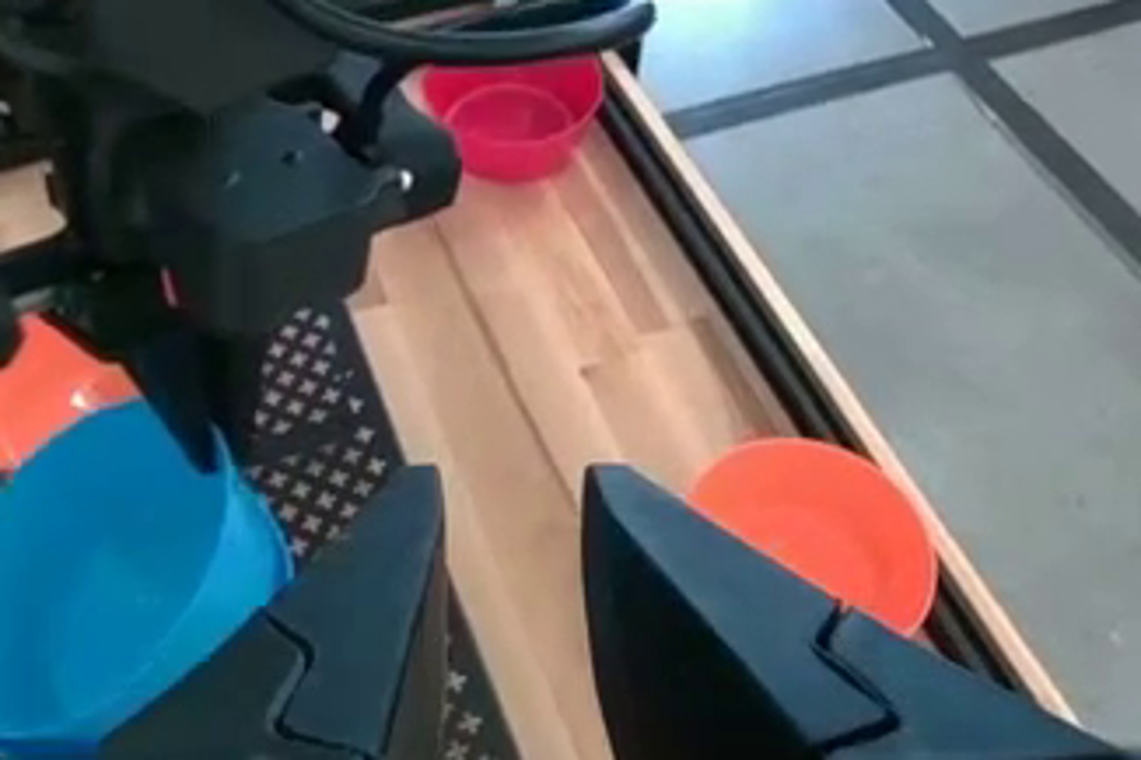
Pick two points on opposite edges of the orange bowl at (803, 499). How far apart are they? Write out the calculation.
Real span ≈ 11.1 cm
Edges: (728, 455), (936, 579)
Span in pixels = √((936 − 728)² + (579 − 455)²) = 242 px
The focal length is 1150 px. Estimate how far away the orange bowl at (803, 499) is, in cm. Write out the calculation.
Distance = focal length × real span / span in pixels = 1150 × 11.1 / 242 = 52.7 cm
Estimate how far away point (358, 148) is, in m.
0.306
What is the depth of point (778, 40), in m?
2.149
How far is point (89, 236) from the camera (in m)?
0.319
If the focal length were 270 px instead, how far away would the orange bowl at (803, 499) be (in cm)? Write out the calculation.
Distance = focal length × real span / span in pixels = 270 × 11.1 / 242 = 12.4 cm
